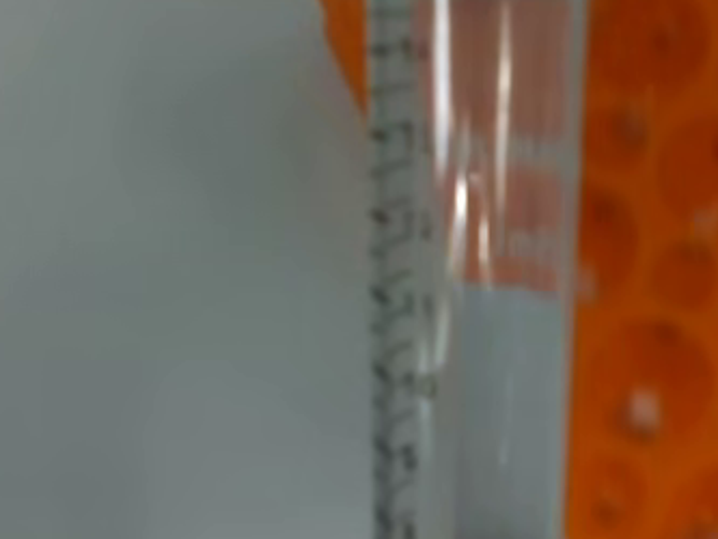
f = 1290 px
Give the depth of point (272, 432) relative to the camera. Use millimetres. 351 mm, roughly.
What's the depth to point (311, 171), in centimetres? 36.4 cm from the camera.
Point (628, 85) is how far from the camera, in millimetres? 328 mm or so.
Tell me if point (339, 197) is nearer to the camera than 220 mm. No.
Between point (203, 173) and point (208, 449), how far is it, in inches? Somewhere around 3.0 in.
